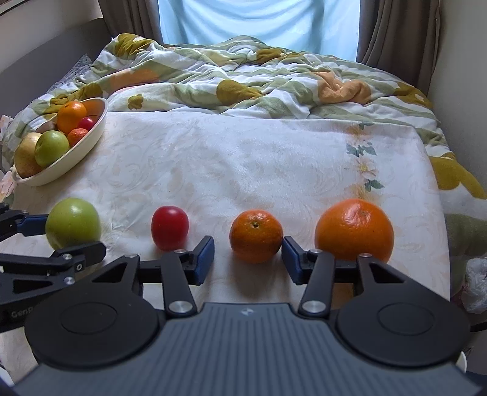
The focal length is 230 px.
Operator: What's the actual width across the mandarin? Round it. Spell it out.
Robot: three centimetres
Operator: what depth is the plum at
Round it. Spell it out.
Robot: fifteen centimetres
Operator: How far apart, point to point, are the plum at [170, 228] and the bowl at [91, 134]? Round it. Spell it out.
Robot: nineteen centimetres
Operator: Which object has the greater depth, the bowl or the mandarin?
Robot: the bowl
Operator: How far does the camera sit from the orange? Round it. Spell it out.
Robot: twelve centimetres
